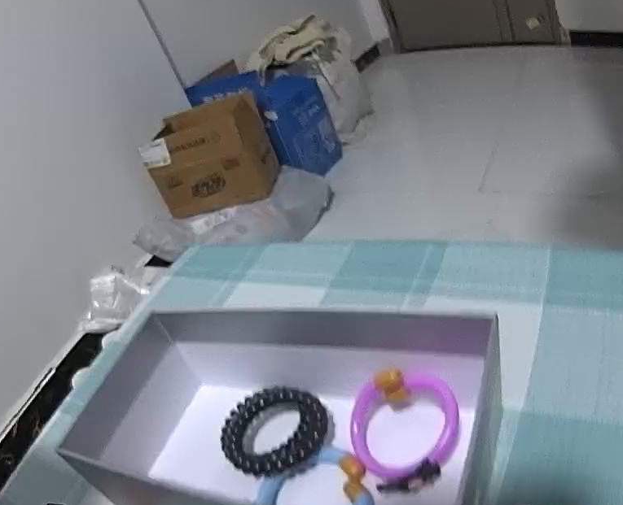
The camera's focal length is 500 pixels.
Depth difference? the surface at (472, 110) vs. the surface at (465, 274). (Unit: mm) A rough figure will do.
1262
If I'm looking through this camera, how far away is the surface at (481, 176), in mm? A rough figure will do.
1205
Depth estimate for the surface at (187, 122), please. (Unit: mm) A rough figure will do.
1189
